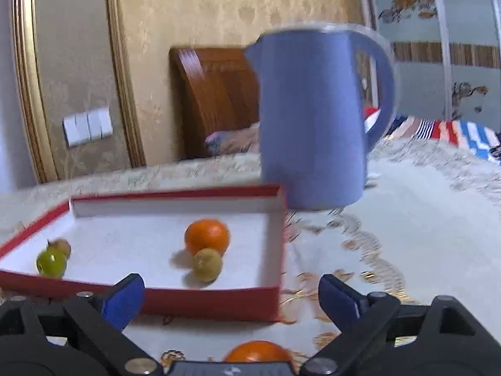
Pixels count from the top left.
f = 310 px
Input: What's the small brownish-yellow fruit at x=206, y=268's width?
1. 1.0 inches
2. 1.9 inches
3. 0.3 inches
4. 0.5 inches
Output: 1
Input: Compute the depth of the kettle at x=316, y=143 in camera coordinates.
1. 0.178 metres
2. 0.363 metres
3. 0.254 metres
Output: 2
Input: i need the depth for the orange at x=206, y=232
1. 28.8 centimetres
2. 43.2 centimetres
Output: 1
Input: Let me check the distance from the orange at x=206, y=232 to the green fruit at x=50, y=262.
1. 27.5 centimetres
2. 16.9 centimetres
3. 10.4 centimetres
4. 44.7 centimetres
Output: 2
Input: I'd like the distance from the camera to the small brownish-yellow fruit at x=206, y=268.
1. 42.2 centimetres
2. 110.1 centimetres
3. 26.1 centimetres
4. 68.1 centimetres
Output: 3
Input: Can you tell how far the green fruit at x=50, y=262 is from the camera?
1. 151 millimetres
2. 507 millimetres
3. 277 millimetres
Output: 3
